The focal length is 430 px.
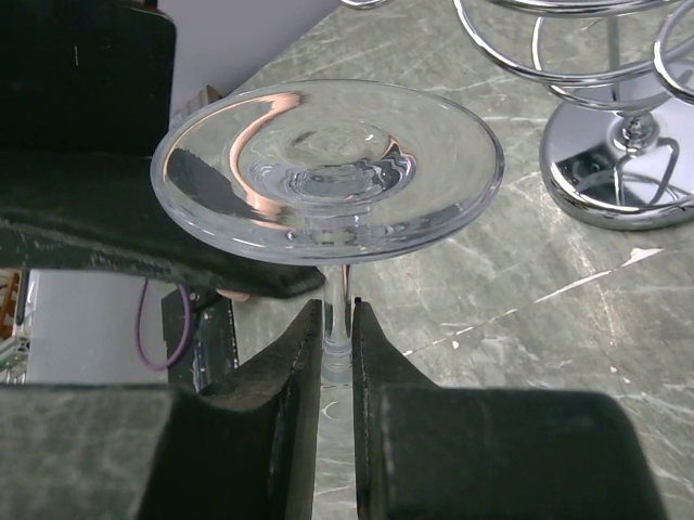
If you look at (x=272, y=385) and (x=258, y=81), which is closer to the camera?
(x=272, y=385)

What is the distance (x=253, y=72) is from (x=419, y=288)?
51.4cm

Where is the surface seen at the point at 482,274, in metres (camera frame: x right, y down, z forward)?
(0.115, 0.016, 0.387)

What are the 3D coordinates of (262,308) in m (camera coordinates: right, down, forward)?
(-0.111, 0.061, 0.514)

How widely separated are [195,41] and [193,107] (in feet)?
0.379

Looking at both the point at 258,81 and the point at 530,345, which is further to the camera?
the point at 258,81

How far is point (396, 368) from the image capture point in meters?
0.087

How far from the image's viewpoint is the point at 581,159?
1.154ft

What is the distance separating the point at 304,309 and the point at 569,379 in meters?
0.275

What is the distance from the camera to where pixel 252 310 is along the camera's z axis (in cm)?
52.3

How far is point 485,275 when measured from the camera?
38.5cm

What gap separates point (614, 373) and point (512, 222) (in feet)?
0.483

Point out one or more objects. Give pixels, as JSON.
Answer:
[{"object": "wine glass", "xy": [325, 163]}]

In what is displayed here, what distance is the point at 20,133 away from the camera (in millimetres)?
108

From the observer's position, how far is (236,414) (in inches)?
1.71

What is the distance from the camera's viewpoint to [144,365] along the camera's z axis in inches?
23.32

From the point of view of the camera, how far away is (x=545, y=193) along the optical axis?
1.243ft

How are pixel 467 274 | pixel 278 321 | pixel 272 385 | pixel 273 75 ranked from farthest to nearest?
pixel 273 75, pixel 278 321, pixel 467 274, pixel 272 385
